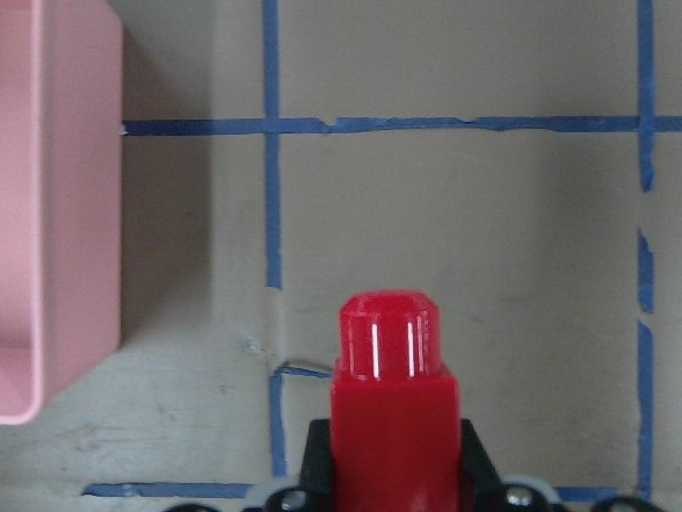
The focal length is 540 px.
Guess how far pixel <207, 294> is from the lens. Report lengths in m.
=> Approx. 0.354 m.
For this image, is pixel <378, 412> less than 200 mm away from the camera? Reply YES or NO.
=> YES.
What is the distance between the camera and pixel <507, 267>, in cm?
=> Approx. 34.2 cm.
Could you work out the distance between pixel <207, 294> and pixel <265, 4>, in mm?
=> Approx. 189 mm.
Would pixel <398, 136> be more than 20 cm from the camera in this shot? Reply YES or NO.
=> YES.
